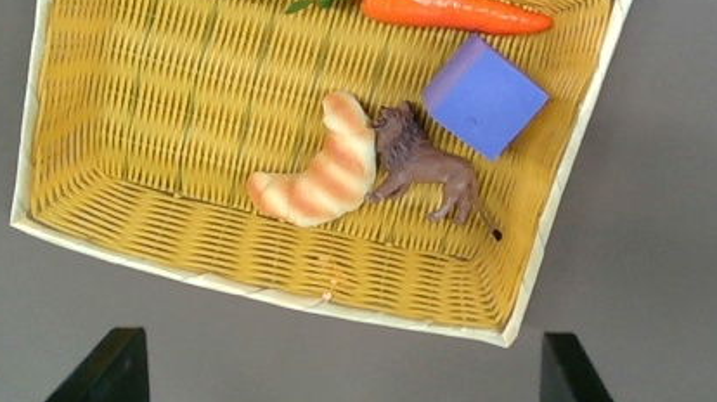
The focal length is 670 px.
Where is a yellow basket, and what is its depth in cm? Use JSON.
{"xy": [38, 66], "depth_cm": 46.0}
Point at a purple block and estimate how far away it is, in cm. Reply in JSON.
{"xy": [485, 96], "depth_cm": 46.4}
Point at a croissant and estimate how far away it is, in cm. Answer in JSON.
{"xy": [312, 177], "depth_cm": 51.3}
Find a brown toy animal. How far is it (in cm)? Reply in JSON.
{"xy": [425, 175], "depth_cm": 51.3}
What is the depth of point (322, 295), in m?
0.51
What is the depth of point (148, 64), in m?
0.52
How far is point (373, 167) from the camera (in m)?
0.51
